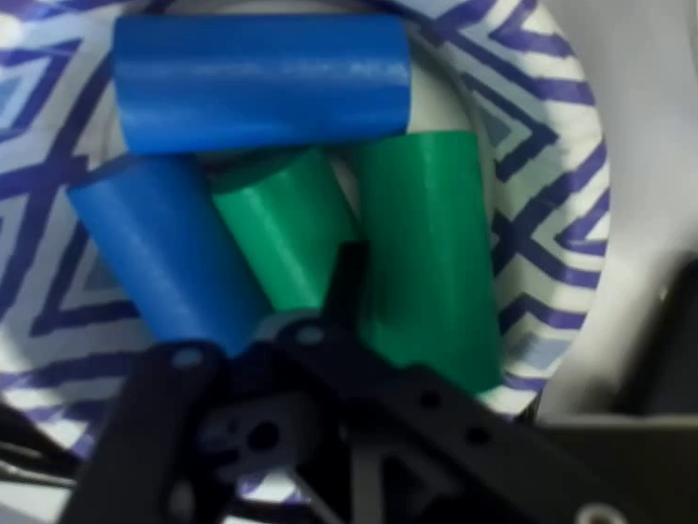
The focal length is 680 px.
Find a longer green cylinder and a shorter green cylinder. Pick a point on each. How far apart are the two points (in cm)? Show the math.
Longer green cylinder: pixel (430, 244), depth ≈ 15.5 cm
Shorter green cylinder: pixel (281, 219), depth ≈ 15.4 cm
Gap across the image ≈ 3.4 cm
Depth gap = 15.5 - 15.4 = 0.1 cm
Total distance = √(gap across the image² + depth gap²) = √(3.4² + 0.1²) = 3.4 cm
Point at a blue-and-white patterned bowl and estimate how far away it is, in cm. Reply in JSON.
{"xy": [551, 86], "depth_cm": 14.5}
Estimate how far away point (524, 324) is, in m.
0.17
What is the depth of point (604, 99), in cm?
18.9
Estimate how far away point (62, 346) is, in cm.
15.7
